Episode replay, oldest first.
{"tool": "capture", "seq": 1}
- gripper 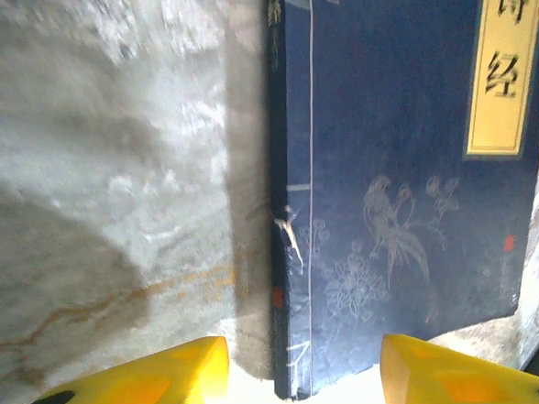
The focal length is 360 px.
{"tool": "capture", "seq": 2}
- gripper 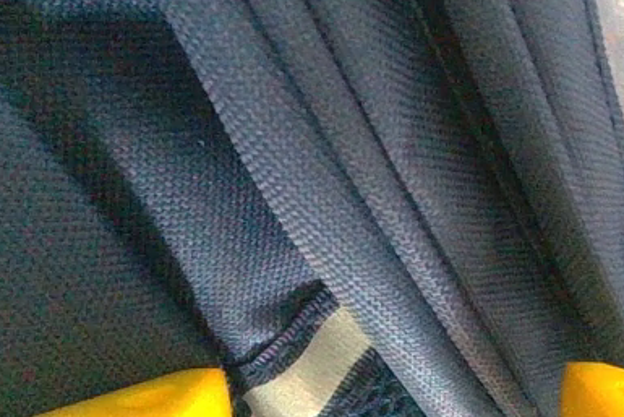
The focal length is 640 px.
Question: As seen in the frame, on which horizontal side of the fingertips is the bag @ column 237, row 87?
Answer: left

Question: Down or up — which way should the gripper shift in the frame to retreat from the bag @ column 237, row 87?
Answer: down

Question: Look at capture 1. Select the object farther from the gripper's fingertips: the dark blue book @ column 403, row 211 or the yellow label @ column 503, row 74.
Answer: yellow label

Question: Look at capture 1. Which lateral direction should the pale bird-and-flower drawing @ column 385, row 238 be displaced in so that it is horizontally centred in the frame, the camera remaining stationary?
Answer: left

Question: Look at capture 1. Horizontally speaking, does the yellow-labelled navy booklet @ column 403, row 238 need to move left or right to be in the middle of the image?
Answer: left

